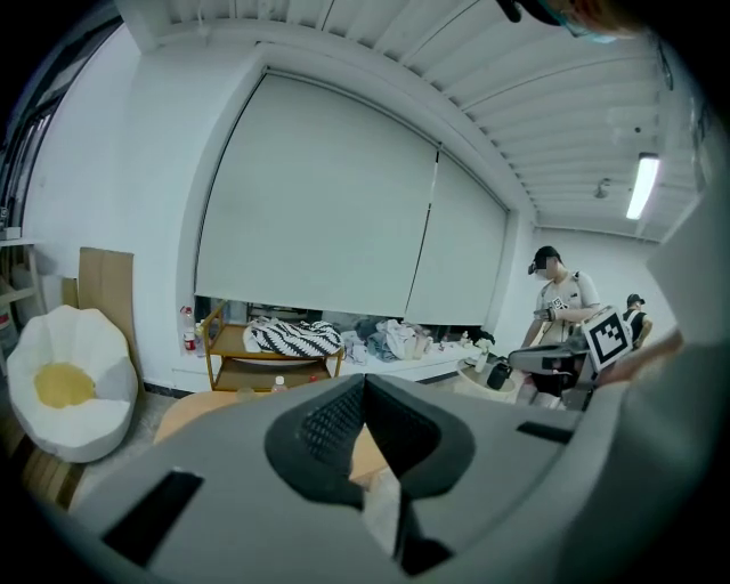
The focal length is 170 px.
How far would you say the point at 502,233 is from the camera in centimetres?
211.6

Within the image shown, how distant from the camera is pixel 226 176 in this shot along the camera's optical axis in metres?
0.813

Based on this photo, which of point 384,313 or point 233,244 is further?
point 384,313

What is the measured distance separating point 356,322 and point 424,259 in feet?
2.986

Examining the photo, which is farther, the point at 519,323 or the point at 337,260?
the point at 519,323

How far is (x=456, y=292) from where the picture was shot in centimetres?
190.2

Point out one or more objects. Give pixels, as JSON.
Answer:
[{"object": "table", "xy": [188, 408]}]

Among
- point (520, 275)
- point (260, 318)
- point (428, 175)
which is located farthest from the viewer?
point (520, 275)

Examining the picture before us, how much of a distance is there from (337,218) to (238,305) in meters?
1.189

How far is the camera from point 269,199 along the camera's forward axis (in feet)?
3.174

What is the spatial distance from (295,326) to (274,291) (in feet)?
1.052

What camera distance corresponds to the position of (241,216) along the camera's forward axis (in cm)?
92.1

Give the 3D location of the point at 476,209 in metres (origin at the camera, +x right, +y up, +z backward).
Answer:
(1.360, 1.019, -1.764)

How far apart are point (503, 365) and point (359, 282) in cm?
135.7

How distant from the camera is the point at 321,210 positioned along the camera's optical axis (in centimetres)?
111.5

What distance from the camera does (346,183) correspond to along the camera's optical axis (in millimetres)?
1134

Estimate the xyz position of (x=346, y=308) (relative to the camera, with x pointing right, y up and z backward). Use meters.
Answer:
(-0.144, -0.124, -1.367)

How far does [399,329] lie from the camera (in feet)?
5.039
